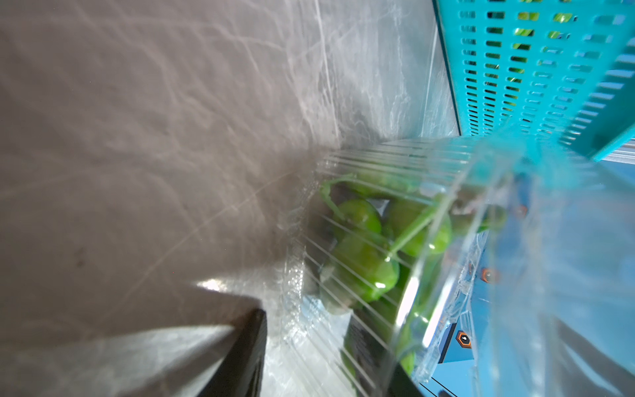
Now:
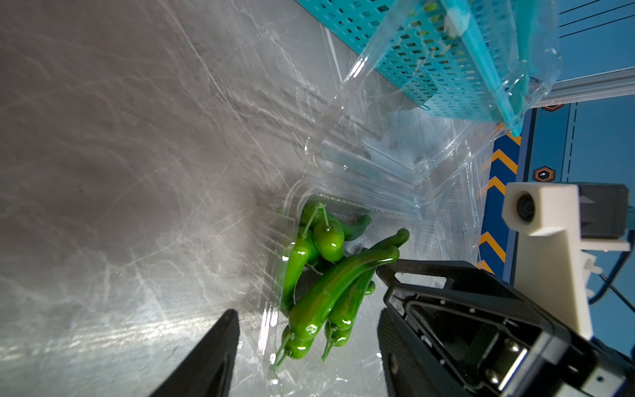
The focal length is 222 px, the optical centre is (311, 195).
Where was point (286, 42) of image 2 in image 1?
[405, 30]
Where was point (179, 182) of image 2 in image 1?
[250, 226]
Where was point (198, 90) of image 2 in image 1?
[305, 79]
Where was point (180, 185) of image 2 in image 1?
[250, 232]
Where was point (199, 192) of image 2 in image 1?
[271, 239]
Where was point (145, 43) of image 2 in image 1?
out of view
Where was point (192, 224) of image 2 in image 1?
[252, 287]
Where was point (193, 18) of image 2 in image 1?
out of view
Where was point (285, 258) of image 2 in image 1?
moved
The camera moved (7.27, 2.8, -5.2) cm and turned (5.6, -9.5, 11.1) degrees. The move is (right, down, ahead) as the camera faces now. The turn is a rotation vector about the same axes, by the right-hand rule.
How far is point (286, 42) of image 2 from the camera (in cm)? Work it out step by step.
In image 1: (405, 30)
Lens distortion: small, but non-square pixels can throw off triangulation
Depth ~ 17.0 cm
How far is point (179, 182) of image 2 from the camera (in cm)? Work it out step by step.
In image 1: (250, 226)
Lens distortion: small
Corrected for the turn = (250, 226) rotated by (-5.6, 9.5, -11.1) degrees = (296, 255)
Parallax in x = 296 - 179 = 117 px
Pixels from centre = 296 - 311 = -15 px
Depth = (focal length * move right - pixels from centre * move ahead) / parallax = (222 * 7.27 - (-15) * (-5.2)) / 117 = (1613.94 - 78) / 117 = 1535.94 / 117 = 13.1 cm
